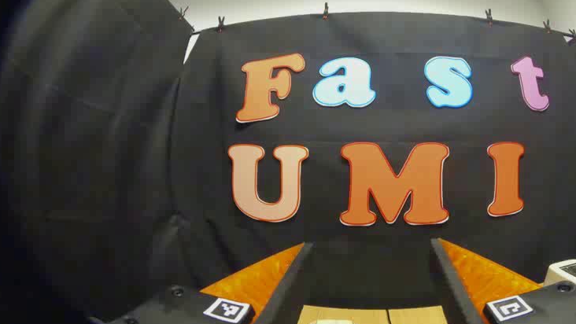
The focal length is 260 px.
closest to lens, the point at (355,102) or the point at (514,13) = The point at (355,102)
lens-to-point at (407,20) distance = 88.0 centimeters
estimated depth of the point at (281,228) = 84.2 centimeters
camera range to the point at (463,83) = 71.4 centimeters
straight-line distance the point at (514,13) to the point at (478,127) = 214.9 centimeters
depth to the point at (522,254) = 54.8 centimeters
